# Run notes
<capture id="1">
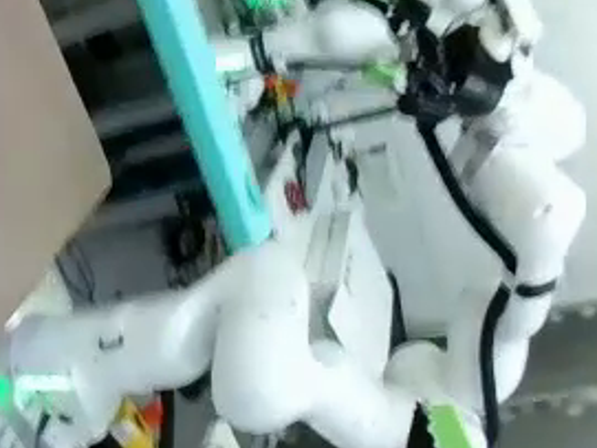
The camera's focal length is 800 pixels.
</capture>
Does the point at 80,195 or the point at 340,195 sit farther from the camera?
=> the point at 340,195
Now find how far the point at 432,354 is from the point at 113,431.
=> about 19.1 in
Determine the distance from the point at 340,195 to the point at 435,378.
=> about 63.8 in
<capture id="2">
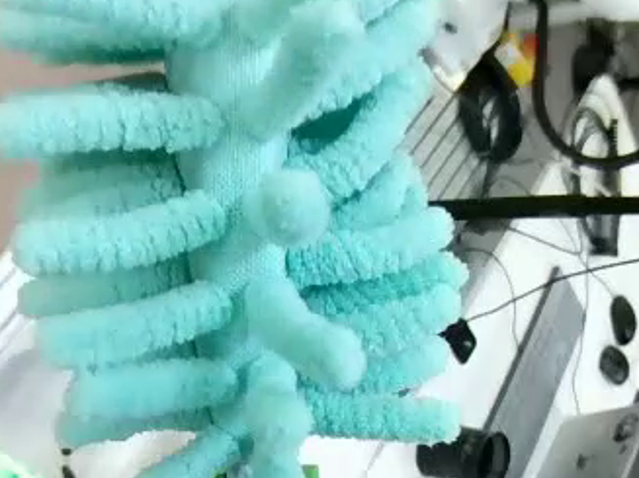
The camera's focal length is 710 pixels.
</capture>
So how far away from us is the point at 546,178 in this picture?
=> about 44.5 in
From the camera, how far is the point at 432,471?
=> about 35.5 in
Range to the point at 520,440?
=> about 41.6 in
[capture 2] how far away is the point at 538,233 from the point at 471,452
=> about 15.5 in
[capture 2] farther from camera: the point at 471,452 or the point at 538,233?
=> the point at 538,233
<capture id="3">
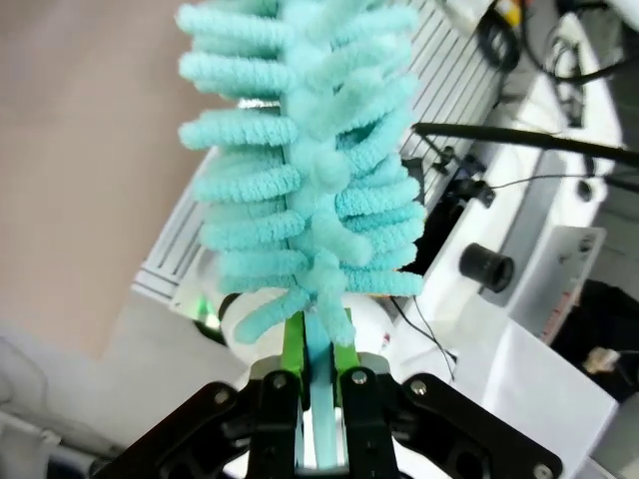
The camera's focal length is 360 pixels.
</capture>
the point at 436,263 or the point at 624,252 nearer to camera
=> the point at 436,263
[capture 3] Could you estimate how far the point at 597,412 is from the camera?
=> about 14.5 in
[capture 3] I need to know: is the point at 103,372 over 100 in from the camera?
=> no
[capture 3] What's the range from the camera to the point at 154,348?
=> about 56.8 in
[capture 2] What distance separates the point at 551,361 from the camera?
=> about 44.0 in
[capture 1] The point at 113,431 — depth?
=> about 44.9 in
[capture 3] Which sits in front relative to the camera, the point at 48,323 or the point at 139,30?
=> the point at 139,30
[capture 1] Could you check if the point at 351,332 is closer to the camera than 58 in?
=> no
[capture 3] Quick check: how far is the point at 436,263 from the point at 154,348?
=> about 50.2 in
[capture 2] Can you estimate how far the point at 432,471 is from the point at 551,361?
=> about 13.2 in
